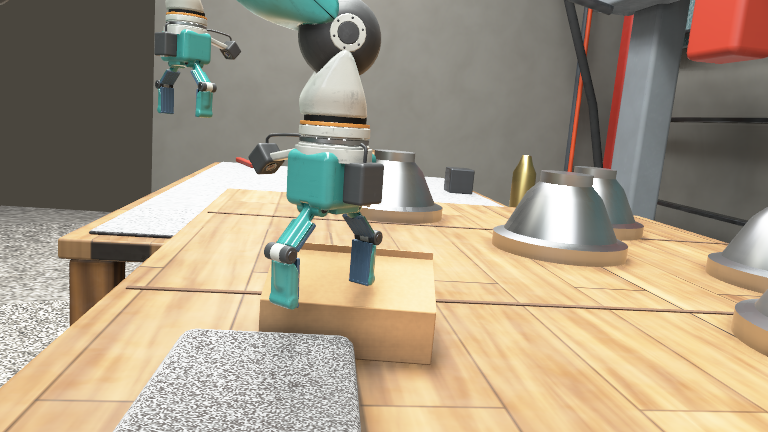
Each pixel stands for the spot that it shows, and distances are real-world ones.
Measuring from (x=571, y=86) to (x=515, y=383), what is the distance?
15.965 ft

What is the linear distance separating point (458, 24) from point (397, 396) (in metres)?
4.666

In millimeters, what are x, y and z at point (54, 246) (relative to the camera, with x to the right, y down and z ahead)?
(-2245, 208, 3902)

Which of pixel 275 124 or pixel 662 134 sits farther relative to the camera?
pixel 275 124

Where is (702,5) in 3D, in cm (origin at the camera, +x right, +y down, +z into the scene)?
(152.9, -101.0, 274.9)

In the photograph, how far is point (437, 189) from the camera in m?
2.900

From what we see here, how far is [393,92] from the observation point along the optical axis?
4.818 meters

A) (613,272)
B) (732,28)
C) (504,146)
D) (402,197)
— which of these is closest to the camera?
(613,272)

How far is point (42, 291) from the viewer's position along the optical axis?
2997 millimetres

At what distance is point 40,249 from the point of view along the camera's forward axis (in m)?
3.798

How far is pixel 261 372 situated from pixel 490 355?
268 mm

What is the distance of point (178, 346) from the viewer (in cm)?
51.0

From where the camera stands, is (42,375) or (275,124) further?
(275,124)

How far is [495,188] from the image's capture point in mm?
5074

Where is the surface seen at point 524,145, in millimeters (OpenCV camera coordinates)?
(1237, -620, 5040)

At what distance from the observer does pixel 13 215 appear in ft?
15.621

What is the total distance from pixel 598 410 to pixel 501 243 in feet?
2.254

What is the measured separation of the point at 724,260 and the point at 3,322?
2.792m

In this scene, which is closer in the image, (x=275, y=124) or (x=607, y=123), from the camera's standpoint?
(x=275, y=124)

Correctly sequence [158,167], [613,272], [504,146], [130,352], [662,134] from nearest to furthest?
[130,352] → [613,272] → [662,134] → [158,167] → [504,146]

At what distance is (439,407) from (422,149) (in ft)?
14.770

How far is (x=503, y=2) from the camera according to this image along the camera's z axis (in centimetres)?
480.6

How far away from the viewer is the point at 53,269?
3389mm
